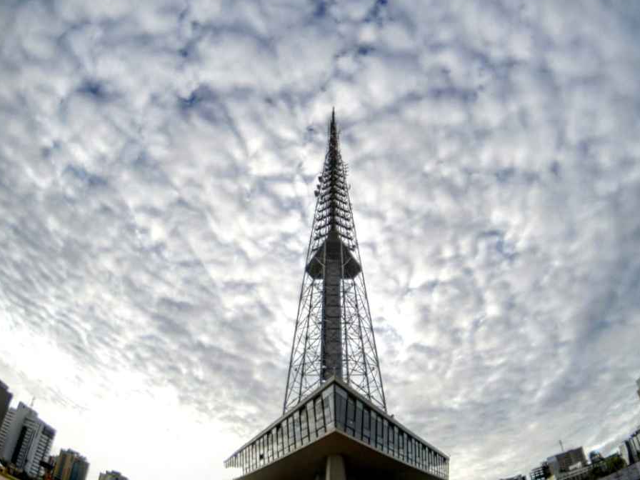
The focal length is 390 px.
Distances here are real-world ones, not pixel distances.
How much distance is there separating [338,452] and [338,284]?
24873mm

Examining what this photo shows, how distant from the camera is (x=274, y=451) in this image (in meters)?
36.9

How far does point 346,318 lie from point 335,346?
373 cm

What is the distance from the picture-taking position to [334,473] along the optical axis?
32.2m

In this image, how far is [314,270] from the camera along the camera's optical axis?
57740 mm

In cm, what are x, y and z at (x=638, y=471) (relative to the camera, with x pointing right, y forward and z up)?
(2219, 2485, -1626)

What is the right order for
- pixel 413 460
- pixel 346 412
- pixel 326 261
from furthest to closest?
pixel 326 261 > pixel 413 460 > pixel 346 412

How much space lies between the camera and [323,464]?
35.8 m

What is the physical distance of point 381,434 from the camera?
34.7 meters

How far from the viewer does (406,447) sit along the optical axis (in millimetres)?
38461

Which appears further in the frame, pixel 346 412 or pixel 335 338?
pixel 335 338

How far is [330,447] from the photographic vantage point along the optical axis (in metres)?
32.0

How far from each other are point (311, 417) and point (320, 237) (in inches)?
1114

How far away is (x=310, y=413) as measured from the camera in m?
33.0

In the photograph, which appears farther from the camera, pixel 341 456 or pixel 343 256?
pixel 343 256

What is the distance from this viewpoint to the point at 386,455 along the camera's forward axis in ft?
113

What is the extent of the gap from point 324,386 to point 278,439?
366 inches

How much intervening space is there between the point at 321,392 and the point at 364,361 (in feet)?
49.0

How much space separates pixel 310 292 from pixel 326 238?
8.02 meters

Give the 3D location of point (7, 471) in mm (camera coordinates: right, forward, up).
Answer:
(-26474, 33774, -19928)

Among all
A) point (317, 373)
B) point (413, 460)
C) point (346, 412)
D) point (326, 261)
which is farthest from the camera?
point (326, 261)

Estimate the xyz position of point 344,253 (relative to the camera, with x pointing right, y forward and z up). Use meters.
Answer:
(3.85, 56.41, -2.40)

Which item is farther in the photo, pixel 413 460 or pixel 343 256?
pixel 343 256
